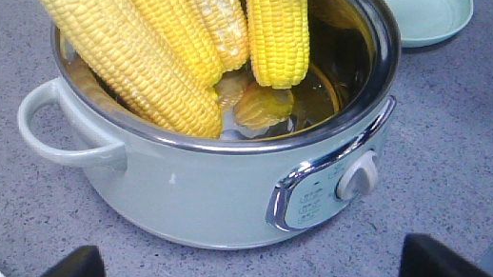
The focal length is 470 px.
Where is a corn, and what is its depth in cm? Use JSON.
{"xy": [91, 10], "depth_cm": 27.9}
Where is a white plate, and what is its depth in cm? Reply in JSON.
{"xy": [429, 1], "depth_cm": 59.5}
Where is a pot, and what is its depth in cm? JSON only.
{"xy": [207, 193], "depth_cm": 28.7}
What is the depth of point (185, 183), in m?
0.283
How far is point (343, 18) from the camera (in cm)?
38.3
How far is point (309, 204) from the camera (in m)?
0.303
